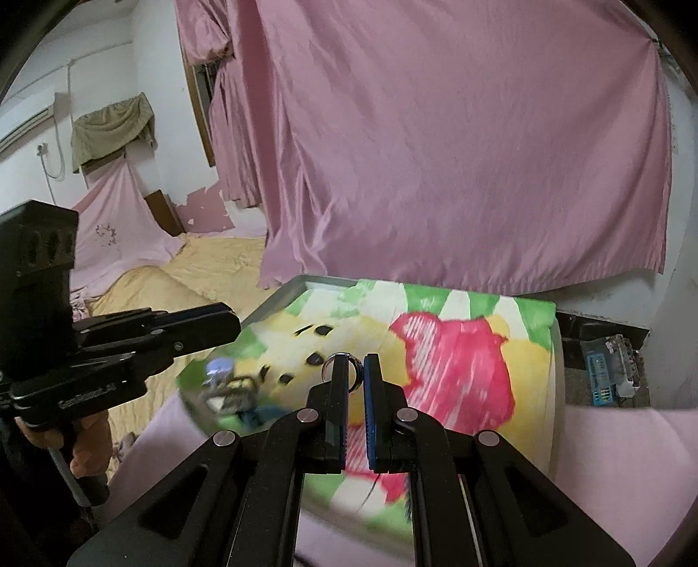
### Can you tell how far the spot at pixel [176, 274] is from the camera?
146.4 centimetres.

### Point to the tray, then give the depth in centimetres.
[279, 301], 36.8 centimetres

